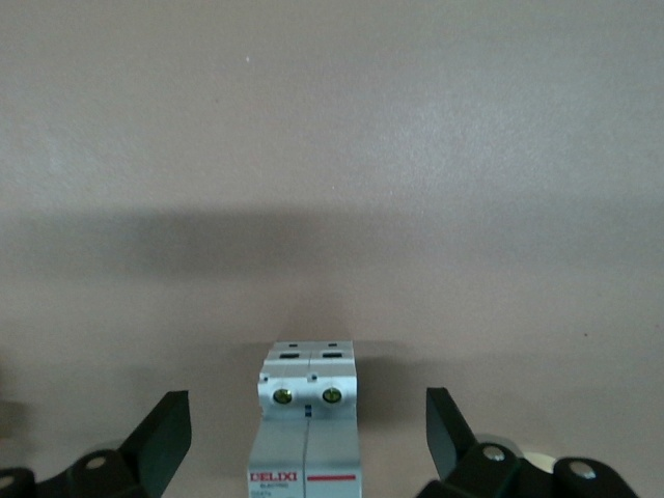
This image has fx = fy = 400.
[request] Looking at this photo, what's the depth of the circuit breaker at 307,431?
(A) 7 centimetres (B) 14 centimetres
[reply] (B) 14 centimetres
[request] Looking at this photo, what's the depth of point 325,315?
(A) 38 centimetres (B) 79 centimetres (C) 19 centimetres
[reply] (C) 19 centimetres
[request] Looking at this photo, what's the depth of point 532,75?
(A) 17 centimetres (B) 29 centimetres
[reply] (A) 17 centimetres
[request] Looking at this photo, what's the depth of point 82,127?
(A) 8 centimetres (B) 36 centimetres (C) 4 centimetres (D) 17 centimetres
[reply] (D) 17 centimetres
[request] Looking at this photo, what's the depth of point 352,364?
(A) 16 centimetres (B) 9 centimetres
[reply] (A) 16 centimetres
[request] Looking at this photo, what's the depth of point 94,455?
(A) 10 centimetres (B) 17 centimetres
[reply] (A) 10 centimetres
